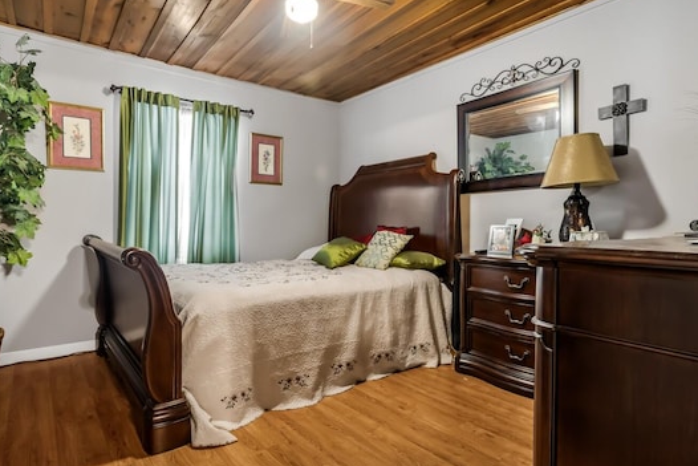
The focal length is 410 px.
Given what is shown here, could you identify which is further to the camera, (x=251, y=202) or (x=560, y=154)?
(x=251, y=202)

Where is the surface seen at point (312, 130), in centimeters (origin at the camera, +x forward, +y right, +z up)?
(460, -42, 117)

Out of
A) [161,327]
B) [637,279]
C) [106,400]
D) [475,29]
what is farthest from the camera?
[475,29]

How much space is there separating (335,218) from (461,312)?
2051 millimetres

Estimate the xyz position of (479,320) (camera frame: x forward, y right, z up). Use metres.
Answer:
(2.89, 0.91, -0.61)

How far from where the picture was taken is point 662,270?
0.85 metres

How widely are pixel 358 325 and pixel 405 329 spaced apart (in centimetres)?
44

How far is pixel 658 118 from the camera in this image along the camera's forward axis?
236 cm

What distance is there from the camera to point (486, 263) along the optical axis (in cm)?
283

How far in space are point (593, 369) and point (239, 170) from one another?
362 centimetres

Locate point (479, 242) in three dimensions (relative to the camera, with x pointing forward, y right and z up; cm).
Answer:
(334, 105, -7)

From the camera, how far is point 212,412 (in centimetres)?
207

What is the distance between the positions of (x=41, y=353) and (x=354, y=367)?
243 cm

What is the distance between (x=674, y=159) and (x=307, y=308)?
87.6 inches

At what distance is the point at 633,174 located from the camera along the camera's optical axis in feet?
8.08

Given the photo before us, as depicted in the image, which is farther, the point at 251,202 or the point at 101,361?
the point at 251,202

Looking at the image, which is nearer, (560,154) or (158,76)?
(560,154)

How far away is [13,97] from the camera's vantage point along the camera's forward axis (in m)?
2.50

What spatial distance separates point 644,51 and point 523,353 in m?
1.93

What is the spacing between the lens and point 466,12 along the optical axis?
2727mm

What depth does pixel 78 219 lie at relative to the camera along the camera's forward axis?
10.5ft

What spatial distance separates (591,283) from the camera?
3.14 feet

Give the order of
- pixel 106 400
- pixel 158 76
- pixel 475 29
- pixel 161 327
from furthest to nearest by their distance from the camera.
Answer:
1. pixel 158 76
2. pixel 475 29
3. pixel 106 400
4. pixel 161 327
